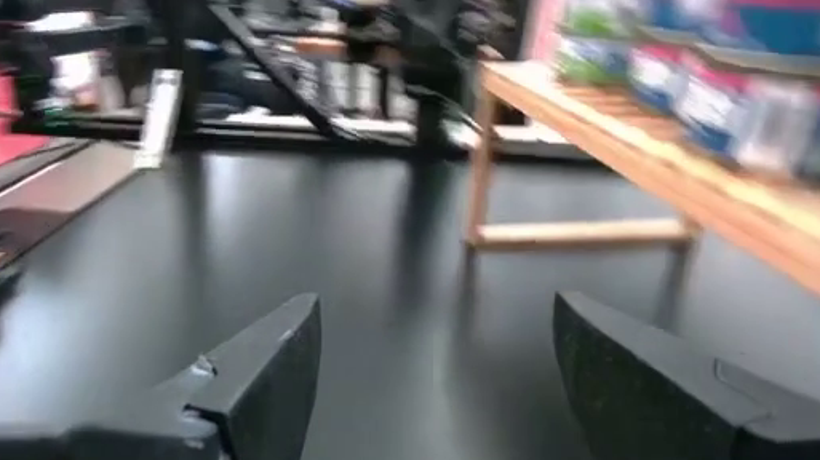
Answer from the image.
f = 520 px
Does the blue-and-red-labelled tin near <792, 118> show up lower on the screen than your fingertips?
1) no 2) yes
1) no
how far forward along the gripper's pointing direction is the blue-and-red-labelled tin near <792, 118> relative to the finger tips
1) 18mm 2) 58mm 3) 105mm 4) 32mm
3) 105mm
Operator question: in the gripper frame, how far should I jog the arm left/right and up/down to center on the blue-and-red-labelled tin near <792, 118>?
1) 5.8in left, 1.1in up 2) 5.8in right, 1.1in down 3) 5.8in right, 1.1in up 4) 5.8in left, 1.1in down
3) 5.8in right, 1.1in up
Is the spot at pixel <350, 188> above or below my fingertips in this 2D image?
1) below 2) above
2) above
